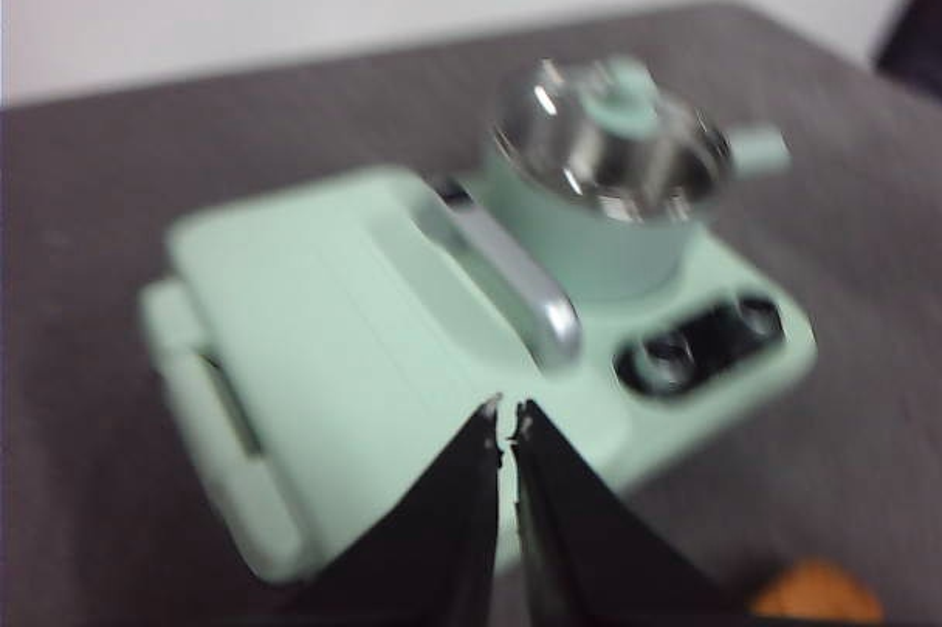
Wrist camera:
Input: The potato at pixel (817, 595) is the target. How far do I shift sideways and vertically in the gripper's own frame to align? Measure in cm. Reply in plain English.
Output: Shift 15.1 centimetres to the right and 20.7 centimetres down.
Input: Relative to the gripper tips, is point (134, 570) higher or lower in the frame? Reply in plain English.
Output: Point (134, 570) is lower in the frame.
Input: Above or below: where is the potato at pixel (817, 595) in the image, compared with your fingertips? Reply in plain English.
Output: The potato at pixel (817, 595) appears below the fingertips in the image.
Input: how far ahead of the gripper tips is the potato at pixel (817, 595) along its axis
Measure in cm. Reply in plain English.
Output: Roughly 16.2 centimetres.
